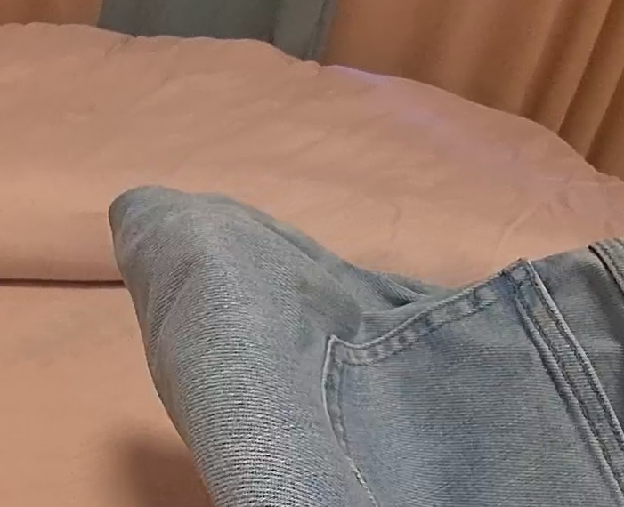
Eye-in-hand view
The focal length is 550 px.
How far away from the viewer does the back pocket at <489, 437> sit? (in cm) Roughly is fine.
=> Looks like 15 cm.
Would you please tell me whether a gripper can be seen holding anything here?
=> No gripper is visible
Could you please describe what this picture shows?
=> A piece of light blue denim clothing with a stitched pocket is bunched up over a pinkish bed-like surface, with orange-brown curtains behind it.
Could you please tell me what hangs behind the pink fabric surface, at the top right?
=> An orange-brown curtain
Depth of the rumpled pink duvet at <8, 134> from the viewer? (in cm) Roughly is fine.
=> Roughly 43 cm from the viewpoint.
What's the distance from my viewpoint to pixel <130, 380>? (in cm) Roughly is fine.
=> Approximately 30 cm.
Camera-to-pixel <267, 419> range? (in cm) Roughly is fine.
=> Roughly 11 cm from the viewpoint.
